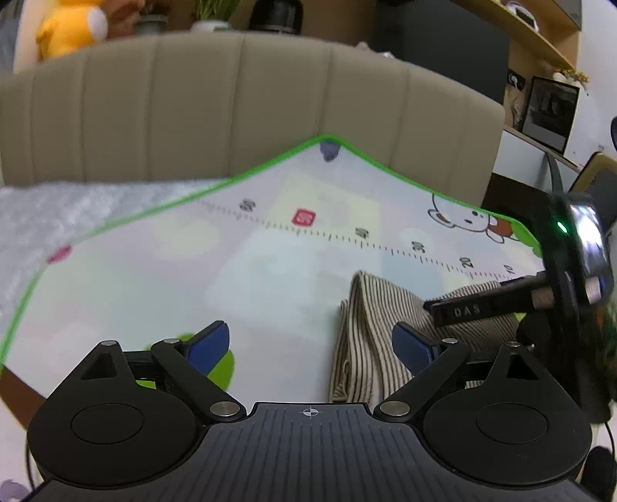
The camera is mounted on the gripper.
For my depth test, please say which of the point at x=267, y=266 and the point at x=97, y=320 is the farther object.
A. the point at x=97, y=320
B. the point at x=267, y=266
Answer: B
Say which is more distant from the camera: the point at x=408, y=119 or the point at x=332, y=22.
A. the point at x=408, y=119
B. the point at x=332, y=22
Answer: B
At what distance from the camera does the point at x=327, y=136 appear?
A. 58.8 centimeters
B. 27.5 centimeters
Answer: A
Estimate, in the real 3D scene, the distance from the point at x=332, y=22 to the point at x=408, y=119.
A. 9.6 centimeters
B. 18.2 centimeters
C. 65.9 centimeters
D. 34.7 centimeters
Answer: C
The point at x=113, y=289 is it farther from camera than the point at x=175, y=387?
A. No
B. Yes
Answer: B
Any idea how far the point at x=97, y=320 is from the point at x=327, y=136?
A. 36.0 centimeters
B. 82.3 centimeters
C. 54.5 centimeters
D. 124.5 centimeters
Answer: C
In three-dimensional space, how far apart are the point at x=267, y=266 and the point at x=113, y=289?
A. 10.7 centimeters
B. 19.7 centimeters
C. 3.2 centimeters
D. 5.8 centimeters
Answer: B
